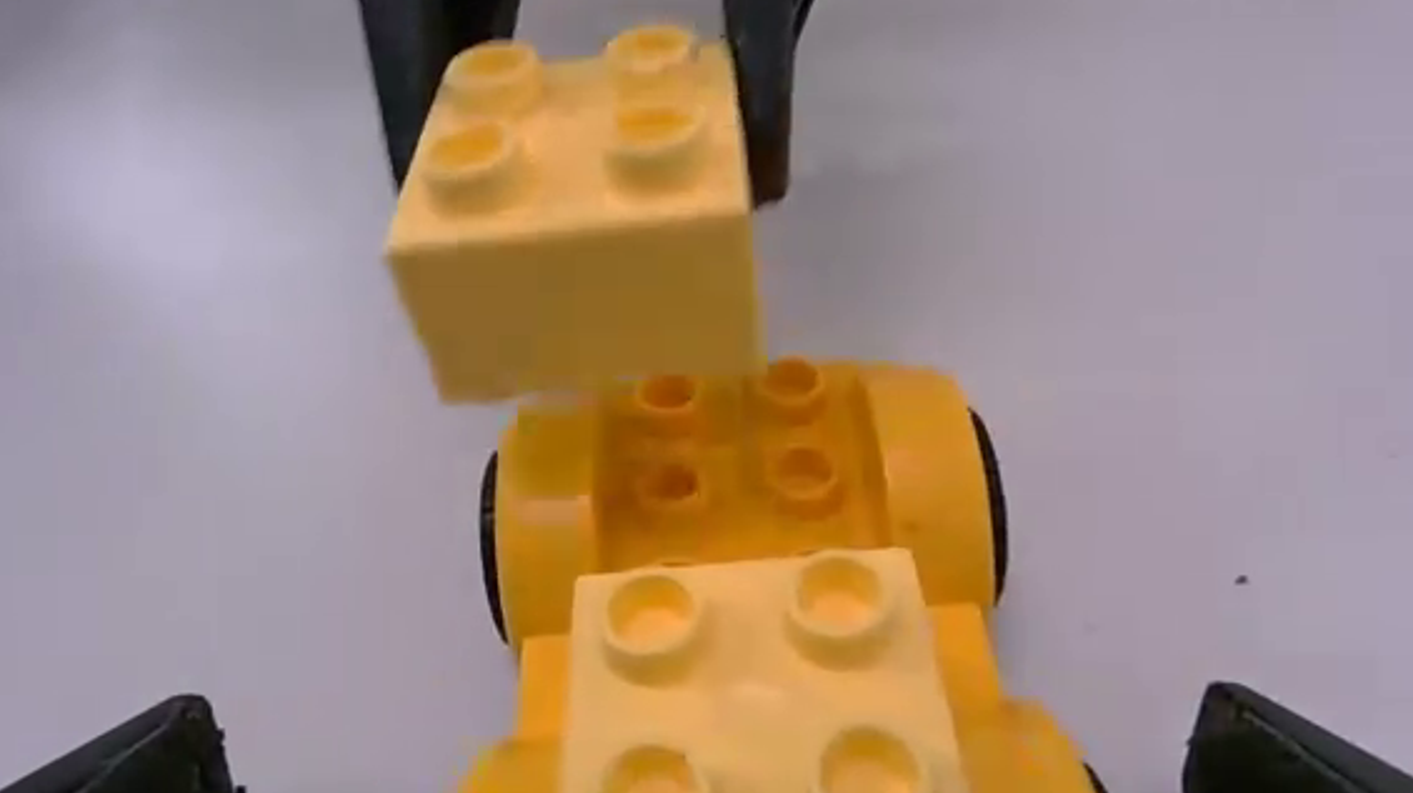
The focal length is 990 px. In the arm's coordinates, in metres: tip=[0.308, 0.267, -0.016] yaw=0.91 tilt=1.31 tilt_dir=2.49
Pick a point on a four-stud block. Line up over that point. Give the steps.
Four-stud block: pixel (578, 251)
Spot straight below the gripper: (708, 746)
Error right in the image ~ -0.007 m
Error up in the image ~ 0.024 m
Image right, in the arm's axes = (cos(yaw), sin(yaw)) = (cos(0.91), sin(0.91)) = (0.614, 0.790)
Image up, in the arm's axes = (-sin(yaw), cos(yaw)) = (-0.790, 0.614)
Move = error right * image right + error up * image up = -0.007 * (0.614, 0.790) + 0.024 * (-0.790, 0.614) = (-0.023, 0.009) m
New position = tip + move = (0.308, 0.267) + (-0.023, 0.009) = (0.285, 0.276) m
Length of the move = sqrt((-0.023)**2 + 0.009**2) = 0.025 m
Already lined up (within 0.02 m)? 0.025 >= 0.02, so no
